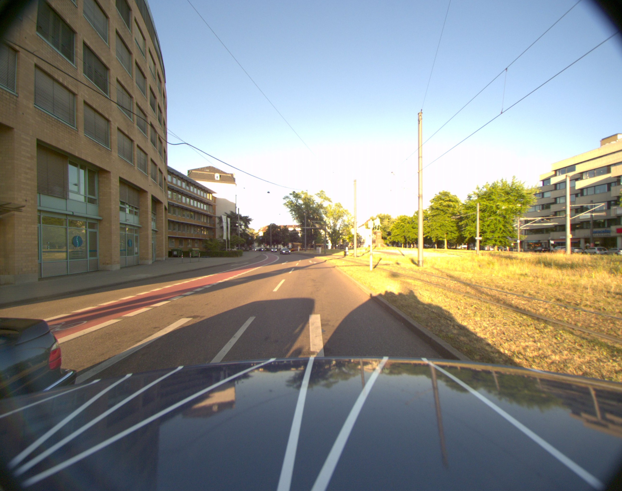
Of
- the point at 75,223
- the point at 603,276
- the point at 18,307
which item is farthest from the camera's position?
the point at 75,223

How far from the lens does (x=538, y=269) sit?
14601 mm

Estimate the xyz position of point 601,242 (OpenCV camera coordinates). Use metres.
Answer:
(69.78, -1.30, 52.63)

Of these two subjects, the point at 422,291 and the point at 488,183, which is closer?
the point at 422,291

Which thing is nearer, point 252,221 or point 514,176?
point 514,176

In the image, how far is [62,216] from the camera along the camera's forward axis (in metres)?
12.3

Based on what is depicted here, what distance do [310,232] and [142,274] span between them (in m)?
59.7

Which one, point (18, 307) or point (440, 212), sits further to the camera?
point (440, 212)

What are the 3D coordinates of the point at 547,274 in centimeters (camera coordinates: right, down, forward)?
(1275, 145, 1182)

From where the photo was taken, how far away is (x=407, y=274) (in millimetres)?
12674

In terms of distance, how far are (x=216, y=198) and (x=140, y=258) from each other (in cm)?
4573

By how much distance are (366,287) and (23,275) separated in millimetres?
15018

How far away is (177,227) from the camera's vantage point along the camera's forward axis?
4325 cm

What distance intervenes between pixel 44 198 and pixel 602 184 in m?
88.6

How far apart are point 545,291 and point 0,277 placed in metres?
21.8

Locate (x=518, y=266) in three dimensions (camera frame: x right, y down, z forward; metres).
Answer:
(14.84, 1.34, 15.68)

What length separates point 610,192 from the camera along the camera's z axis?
1722 inches

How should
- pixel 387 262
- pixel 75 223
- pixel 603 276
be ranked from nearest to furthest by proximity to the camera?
pixel 603 276 < pixel 75 223 < pixel 387 262

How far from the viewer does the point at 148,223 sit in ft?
66.4

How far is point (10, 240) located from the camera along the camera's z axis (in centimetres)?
945

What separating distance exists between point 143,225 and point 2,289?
12.1m

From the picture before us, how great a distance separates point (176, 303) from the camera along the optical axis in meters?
7.07

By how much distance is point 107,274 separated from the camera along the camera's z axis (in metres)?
13.5
